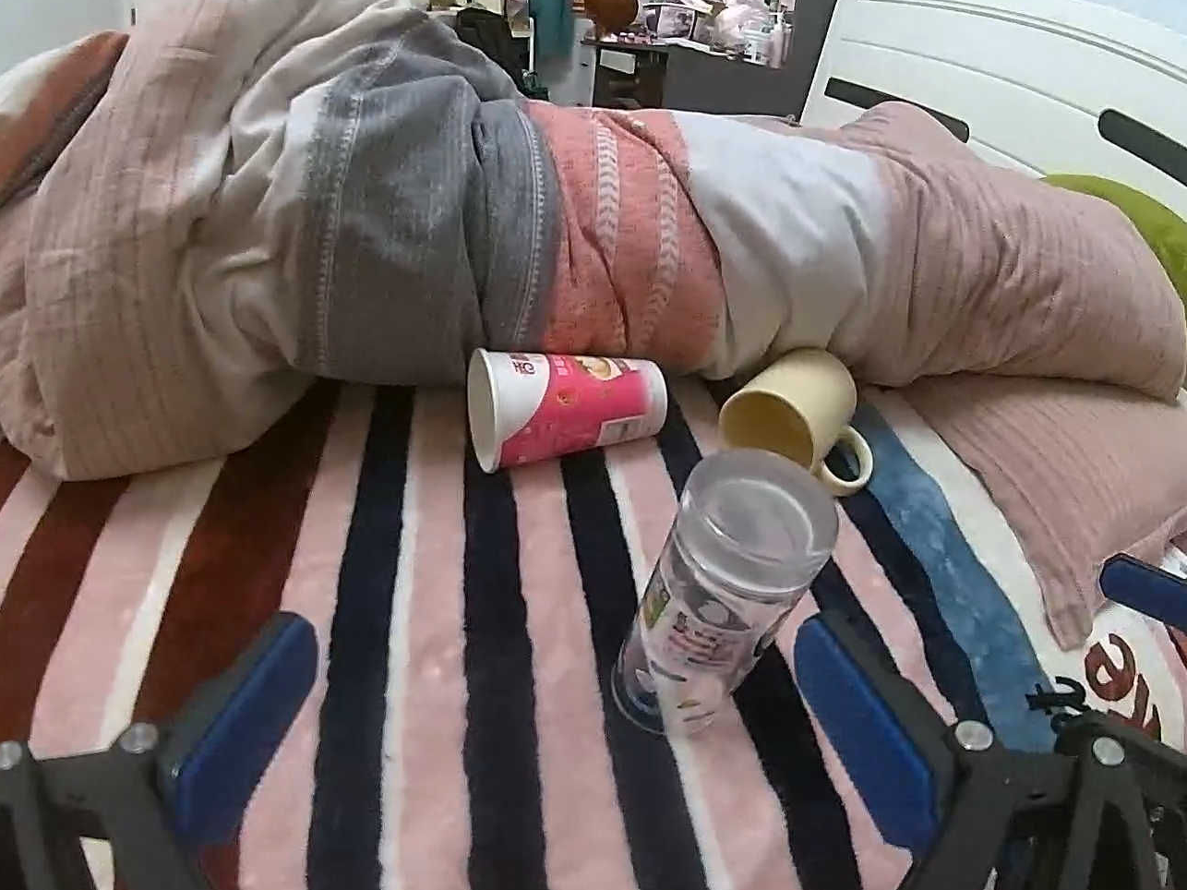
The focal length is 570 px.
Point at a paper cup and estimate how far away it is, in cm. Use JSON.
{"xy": [531, 406], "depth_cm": 34.3}
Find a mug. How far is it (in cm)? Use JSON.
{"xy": [797, 406], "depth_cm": 35.4}
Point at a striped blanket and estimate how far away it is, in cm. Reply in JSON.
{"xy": [464, 840], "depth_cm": 19.7}
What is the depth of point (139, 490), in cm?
32.2
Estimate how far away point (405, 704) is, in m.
0.244
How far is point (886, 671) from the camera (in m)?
0.082
